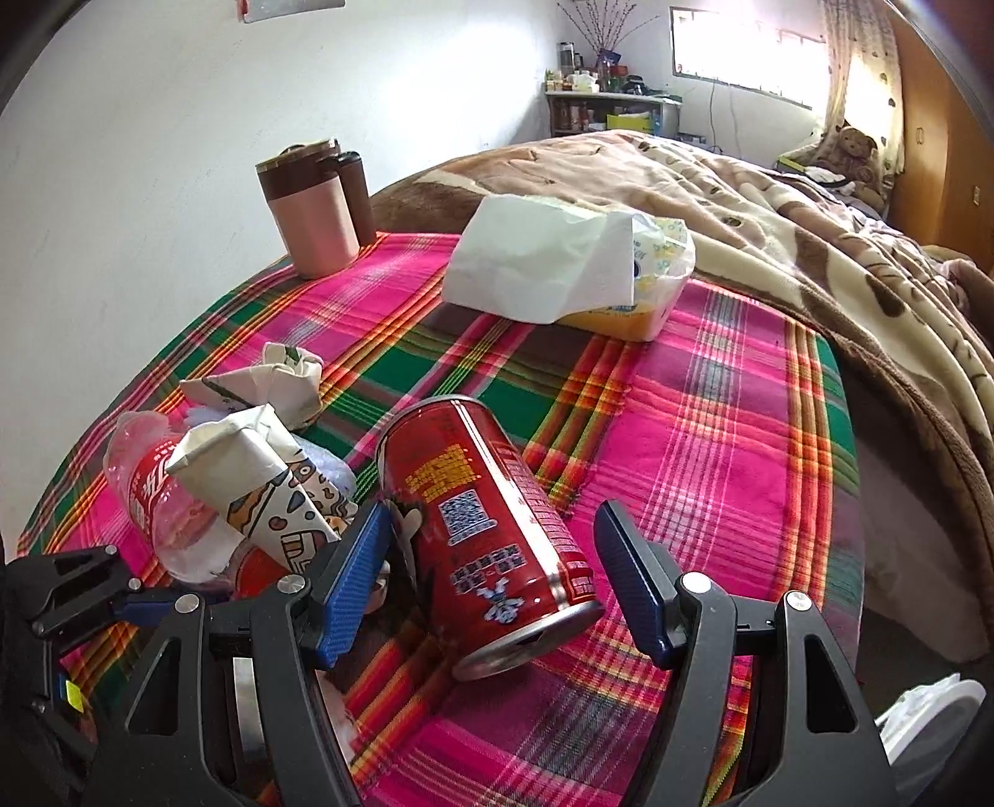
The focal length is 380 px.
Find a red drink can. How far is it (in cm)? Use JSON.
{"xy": [505, 581], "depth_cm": 8.6}
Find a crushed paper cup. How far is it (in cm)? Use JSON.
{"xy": [243, 464], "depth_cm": 8.7}
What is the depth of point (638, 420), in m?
0.175
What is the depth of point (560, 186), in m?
0.564
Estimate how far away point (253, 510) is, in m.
0.091
